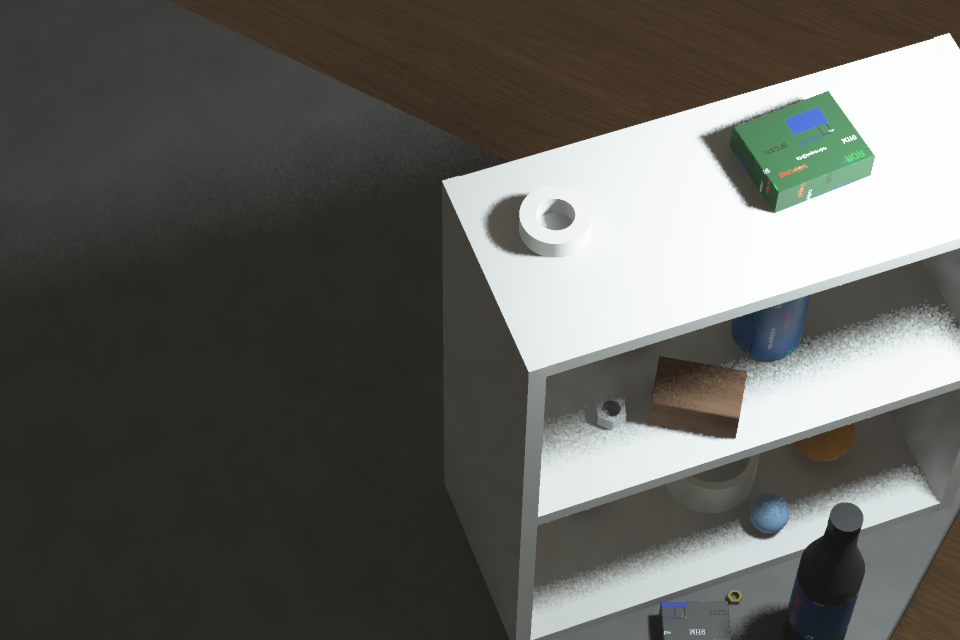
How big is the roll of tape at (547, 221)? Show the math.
Physical size ≈ 5.9 cm
Edges: (519, 221), (591, 221)
Size in pixels = 591 − 519 = 72 px
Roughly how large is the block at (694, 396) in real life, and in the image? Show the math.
Physical size ≈ 7.9 cm
Edges: (653, 389), (741, 405)
Size in pixels = √((741 − 653)² + (405 − 389)²) = 89 px
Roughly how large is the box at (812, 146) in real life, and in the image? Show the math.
Physical size ≈ 9.7 cm
Edges: (747, 172), (855, 130)
Size in pixels = √((855 − 747)² + (172 − 130)²) = 116 px
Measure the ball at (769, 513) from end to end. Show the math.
Physical size ≈ 3.9 cm
Edges: (749, 513), (789, 513)
Size in pixels = 789 − 749 = 40 px
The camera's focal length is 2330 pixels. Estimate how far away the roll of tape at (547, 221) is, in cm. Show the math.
Depth = focal length × physical size / size in pixels = 2330 × 5.9 / 72 = 190.9 cm
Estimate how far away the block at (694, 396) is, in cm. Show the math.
Depth = focal length × physical size / size in pixels = 2330 × 7.9 / 89 = 206.8 cm
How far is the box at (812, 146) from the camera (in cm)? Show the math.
Depth = focal length × physical size / size in pixels = 2330 × 9.7 / 116 = 194.8 cm
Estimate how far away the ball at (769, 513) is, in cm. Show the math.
Depth = focal length × physical size / size in pixels = 2330 × 3.9 / 40 = 227.2 cm
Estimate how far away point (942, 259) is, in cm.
215.6
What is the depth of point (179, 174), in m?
2.580
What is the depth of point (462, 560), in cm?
231.6
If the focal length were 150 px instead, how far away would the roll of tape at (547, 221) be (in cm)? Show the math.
Depth = focal length × physical size / size in pixels = 150 × 5.9 / 72 = 12.3 cm
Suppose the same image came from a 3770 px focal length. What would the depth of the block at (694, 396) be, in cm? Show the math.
Depth = focal length × physical size / size in pixels = 3770 × 7.9 / 89 = 334.6 cm
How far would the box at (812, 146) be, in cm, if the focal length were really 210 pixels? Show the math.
Depth = focal length × physical size / size in pixels = 210 × 9.7 / 116 = 17.6 cm
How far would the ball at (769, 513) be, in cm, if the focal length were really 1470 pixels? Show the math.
Depth = focal length × physical size / size in pixels = 1470 × 3.9 / 40 = 143.3 cm
